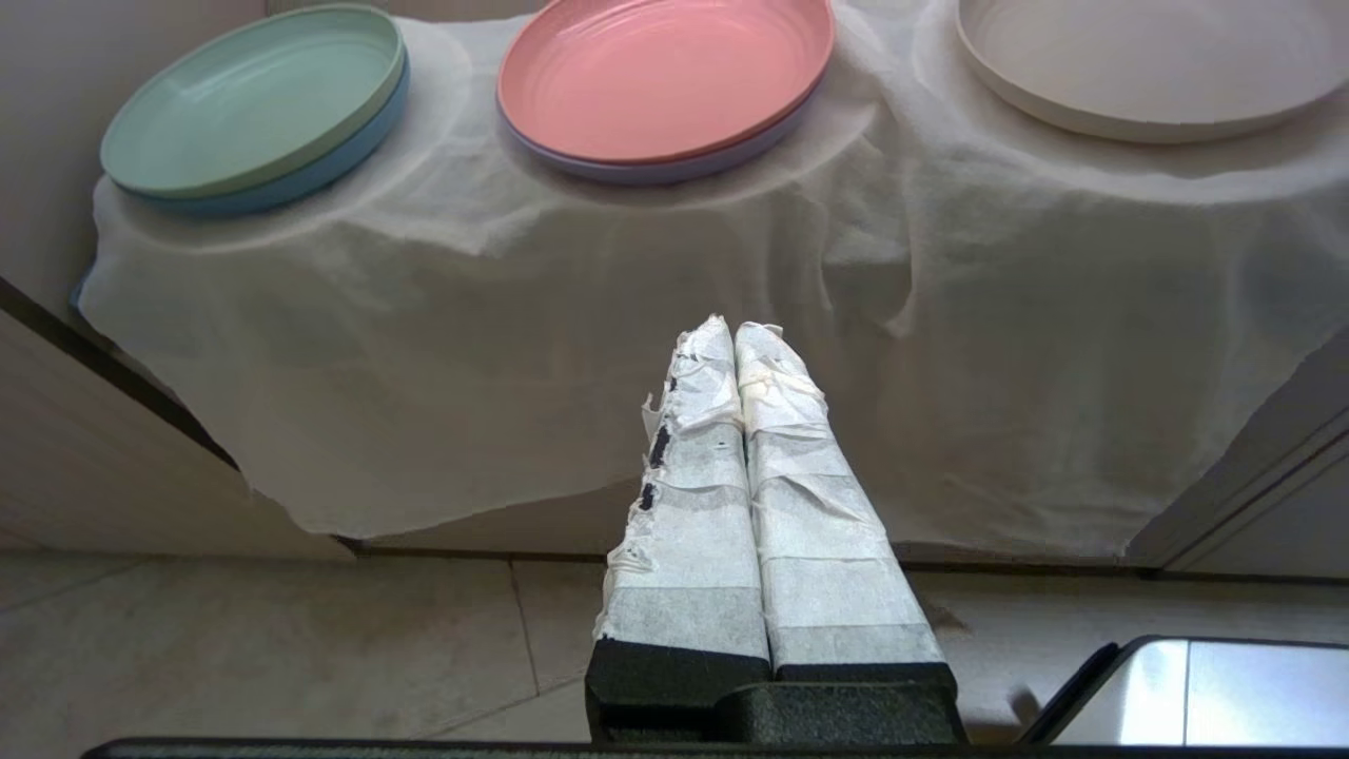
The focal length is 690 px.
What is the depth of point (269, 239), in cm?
39.1
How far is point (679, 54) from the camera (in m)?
0.427
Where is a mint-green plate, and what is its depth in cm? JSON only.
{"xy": [278, 88], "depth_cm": 47.5}
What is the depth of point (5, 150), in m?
0.419
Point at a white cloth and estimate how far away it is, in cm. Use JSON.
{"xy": [1051, 293], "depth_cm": 34.6}
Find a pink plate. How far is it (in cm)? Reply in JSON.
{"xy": [644, 80], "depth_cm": 41.7}
